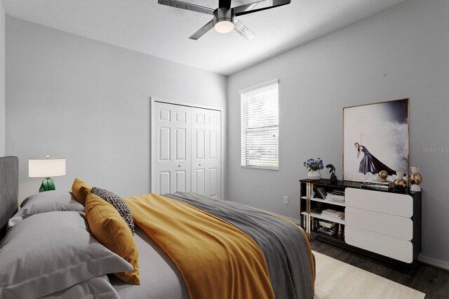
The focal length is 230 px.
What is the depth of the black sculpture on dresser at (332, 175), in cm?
293.0
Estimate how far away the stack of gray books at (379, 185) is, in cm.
245.9
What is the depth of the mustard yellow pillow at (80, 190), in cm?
186.2
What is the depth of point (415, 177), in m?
2.30
